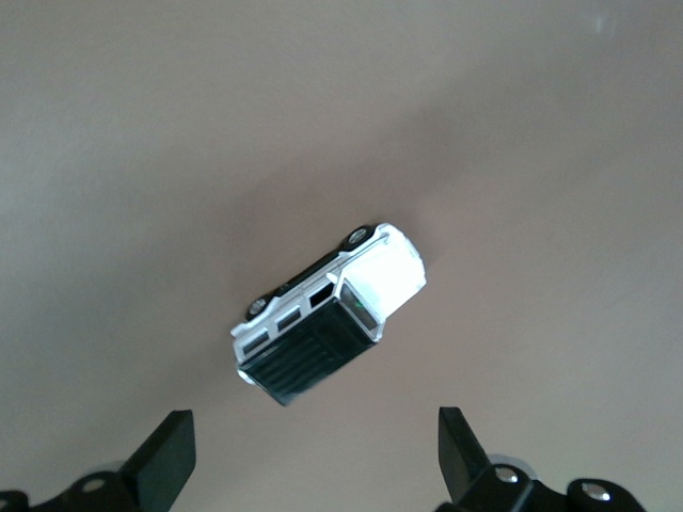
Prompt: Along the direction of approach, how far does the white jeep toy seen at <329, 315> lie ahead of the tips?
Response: Roughly 0.073 m

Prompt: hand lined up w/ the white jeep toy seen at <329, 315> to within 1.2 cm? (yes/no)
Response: No

